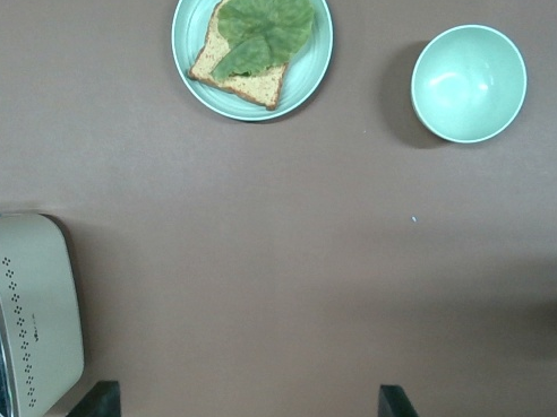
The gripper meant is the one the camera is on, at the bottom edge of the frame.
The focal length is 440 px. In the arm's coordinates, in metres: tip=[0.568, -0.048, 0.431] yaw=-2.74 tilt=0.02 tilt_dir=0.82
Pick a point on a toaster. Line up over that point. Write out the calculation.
Toaster: pixel (14, 318)
Spot straight below the gripper: (275, 258)
Gap right in the image ~ -0.271 m
Gap up in the image ~ -0.040 m
Image right, in the arm's axes = (cos(yaw), sin(yaw)) = (cos(-2.74), sin(-2.74)) = (-0.920, -0.391)
Image up, in the arm's axes = (-sin(yaw), cos(yaw)) = (0.391, -0.920)
Move = gap right * image right + gap up * image up = -0.271 * (-0.920, -0.391) + (-0.040) * (0.391, -0.920) = (0.234, 0.143) m
New position = tip + move = (0.568, -0.048) + (0.234, 0.143) = (0.802, 0.095) m
Length of the move = sqrt(0.234**2 + 0.143**2) = 0.274 m
Already lined up (within 0.02 m)? 0.274 >= 0.02, so no
